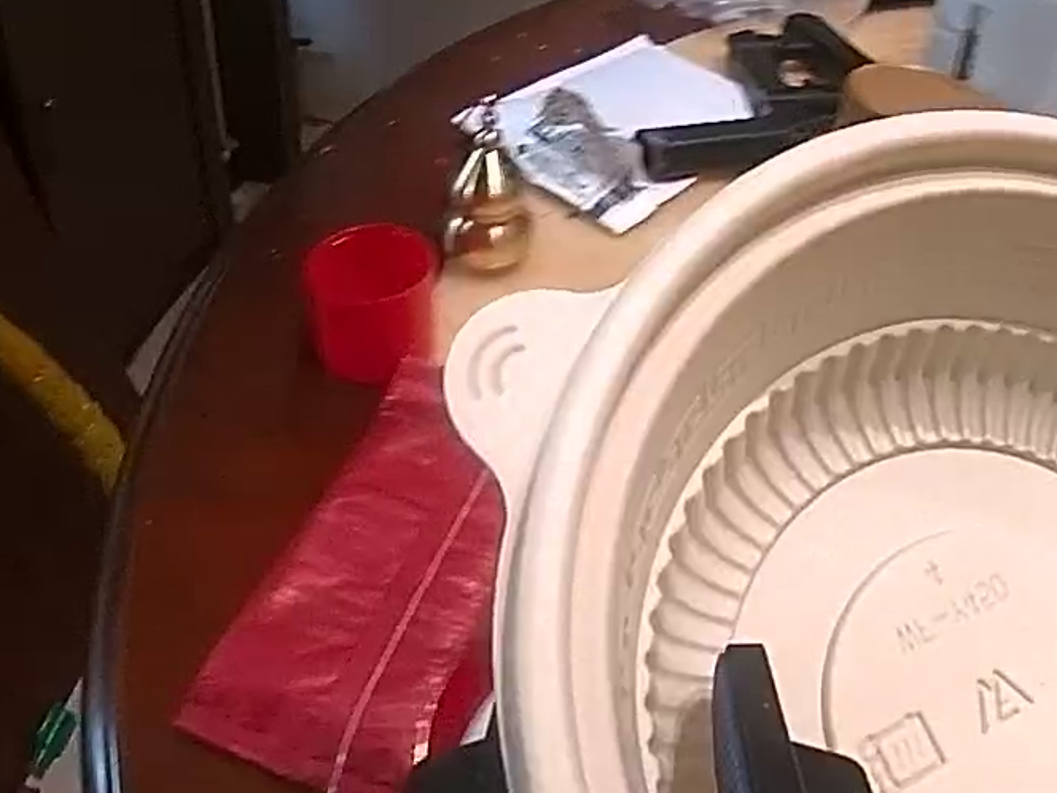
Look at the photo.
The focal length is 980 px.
[INFO] cream plastic bowl position in the image: (1014,613)
